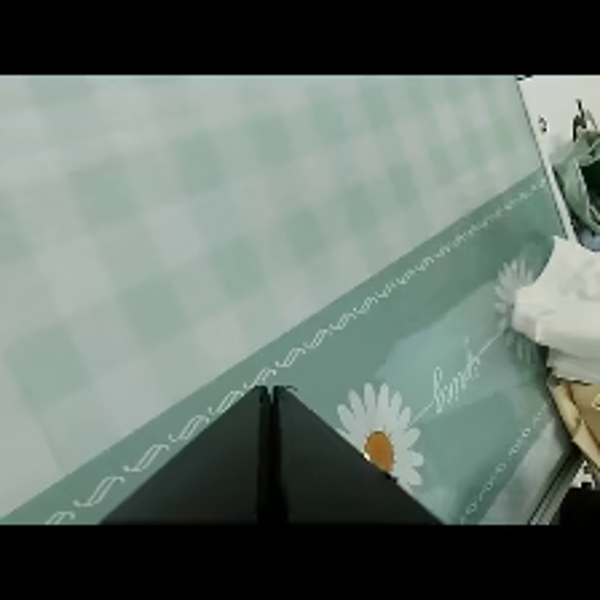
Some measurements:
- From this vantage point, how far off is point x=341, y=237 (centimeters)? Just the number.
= 54.5
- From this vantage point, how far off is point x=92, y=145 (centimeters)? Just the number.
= 39.8
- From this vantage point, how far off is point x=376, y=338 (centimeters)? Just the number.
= 55.5
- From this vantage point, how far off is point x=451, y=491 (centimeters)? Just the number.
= 59.0
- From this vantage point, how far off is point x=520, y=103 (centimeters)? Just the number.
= 83.5
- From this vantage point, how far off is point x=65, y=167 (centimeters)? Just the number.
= 38.4
